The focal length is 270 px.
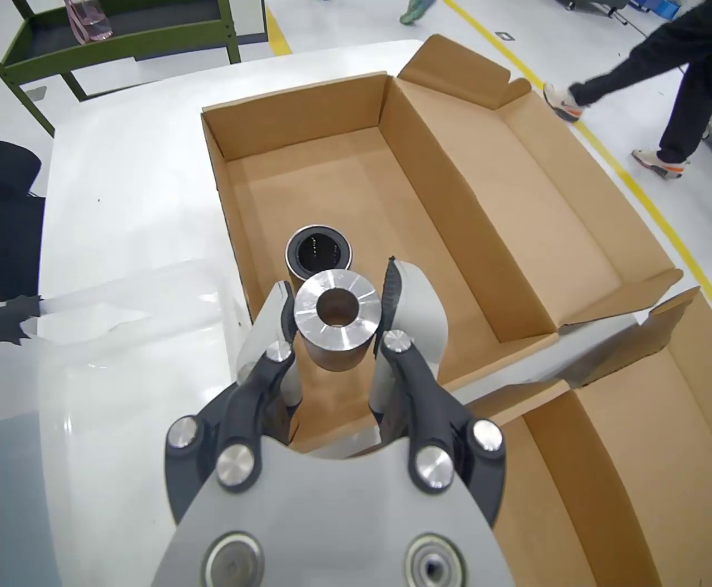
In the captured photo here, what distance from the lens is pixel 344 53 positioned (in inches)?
16.02

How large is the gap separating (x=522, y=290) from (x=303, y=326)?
190 millimetres

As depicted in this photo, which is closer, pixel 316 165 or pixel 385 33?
pixel 316 165

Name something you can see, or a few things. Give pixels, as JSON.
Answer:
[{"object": "silver metal sleeve", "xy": [336, 320]}]

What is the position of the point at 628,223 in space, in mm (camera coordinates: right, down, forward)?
(336, -70, 292)

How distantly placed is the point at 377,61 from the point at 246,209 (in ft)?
1.076

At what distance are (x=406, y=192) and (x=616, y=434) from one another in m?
0.282

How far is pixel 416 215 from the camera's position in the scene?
297 mm

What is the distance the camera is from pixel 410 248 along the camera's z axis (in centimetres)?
28.2

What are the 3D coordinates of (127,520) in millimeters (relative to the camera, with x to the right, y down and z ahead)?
(-174, 190, 189)

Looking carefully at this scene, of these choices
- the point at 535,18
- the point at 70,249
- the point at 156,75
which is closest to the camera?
the point at 70,249

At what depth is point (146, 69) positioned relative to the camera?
1.262 meters

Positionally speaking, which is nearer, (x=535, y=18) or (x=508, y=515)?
(x=508, y=515)

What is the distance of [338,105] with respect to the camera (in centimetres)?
30.1

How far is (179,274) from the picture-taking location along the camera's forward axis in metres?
0.166

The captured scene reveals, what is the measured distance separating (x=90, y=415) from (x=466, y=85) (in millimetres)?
537

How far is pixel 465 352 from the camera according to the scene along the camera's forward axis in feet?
0.806

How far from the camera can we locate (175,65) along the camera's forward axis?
1.288m
